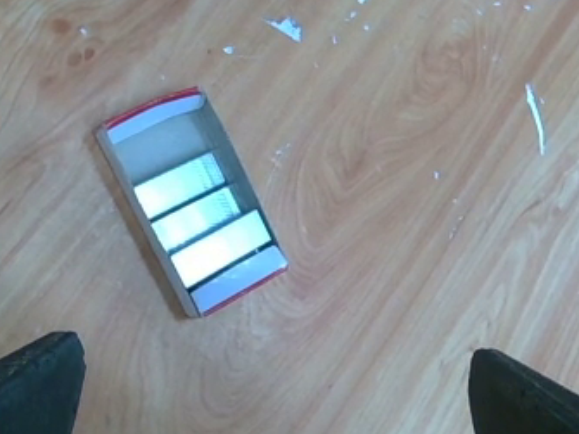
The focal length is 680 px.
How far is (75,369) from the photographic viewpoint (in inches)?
5.67

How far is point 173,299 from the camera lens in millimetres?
220

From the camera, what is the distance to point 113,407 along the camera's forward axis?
204 mm

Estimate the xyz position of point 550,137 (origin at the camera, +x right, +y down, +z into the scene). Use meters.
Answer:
(0.125, -0.038, 0.331)

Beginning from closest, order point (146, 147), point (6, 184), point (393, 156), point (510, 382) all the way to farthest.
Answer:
1. point (510, 382)
2. point (6, 184)
3. point (146, 147)
4. point (393, 156)

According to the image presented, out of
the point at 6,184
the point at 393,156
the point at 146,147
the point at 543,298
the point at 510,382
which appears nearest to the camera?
the point at 510,382

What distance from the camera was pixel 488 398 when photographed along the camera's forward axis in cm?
13.4

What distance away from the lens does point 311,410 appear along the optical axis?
24.0cm

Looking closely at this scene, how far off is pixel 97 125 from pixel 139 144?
0.014 meters

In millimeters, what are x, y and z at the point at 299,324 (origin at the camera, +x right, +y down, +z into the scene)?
(4, 39, 243)

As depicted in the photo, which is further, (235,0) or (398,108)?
(398,108)

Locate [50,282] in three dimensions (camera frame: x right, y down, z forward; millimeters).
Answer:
(-72, 20, 200)

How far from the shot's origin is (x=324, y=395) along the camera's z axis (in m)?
0.244

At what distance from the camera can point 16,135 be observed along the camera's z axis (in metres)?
0.202

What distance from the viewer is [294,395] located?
0.778ft

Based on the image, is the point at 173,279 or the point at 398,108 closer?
the point at 173,279

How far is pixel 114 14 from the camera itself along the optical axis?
225 mm

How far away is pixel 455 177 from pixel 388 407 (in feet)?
0.338

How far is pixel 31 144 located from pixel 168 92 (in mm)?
49

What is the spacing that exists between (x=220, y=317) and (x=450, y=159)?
0.128 meters

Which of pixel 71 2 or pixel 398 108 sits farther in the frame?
pixel 398 108

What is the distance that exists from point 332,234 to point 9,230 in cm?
11.5
